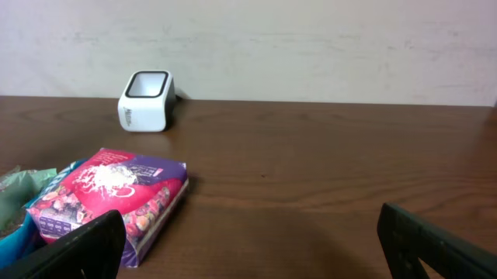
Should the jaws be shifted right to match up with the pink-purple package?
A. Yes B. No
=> B
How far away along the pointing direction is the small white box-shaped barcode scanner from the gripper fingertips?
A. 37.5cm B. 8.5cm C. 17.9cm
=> A
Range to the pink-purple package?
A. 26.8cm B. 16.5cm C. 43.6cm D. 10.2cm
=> A
